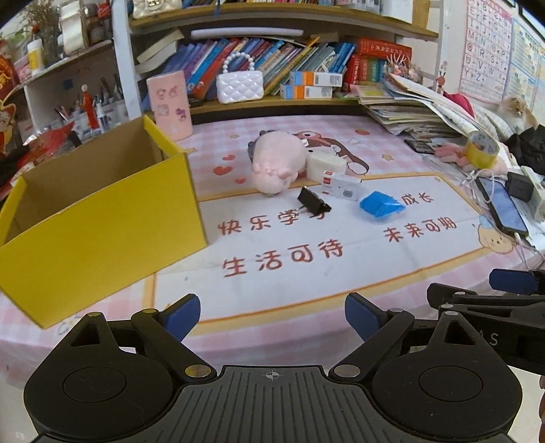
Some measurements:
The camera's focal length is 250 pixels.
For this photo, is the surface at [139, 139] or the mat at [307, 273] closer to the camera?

the mat at [307, 273]

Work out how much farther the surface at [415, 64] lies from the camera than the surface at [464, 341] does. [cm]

approx. 57.3 centimeters

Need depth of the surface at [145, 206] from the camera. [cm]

approx. 20.8 centimeters

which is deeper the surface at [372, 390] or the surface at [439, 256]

the surface at [439, 256]

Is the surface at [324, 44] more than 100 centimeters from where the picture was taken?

no

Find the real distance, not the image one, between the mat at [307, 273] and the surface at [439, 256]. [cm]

approx. 17.4 centimeters

